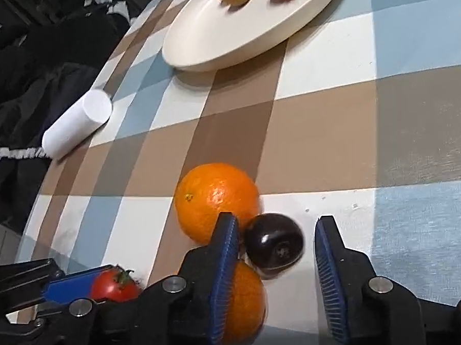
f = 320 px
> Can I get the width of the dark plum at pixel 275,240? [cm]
2.5 cm
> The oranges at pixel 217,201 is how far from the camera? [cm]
13.8 cm
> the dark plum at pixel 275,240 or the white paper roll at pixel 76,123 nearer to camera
the dark plum
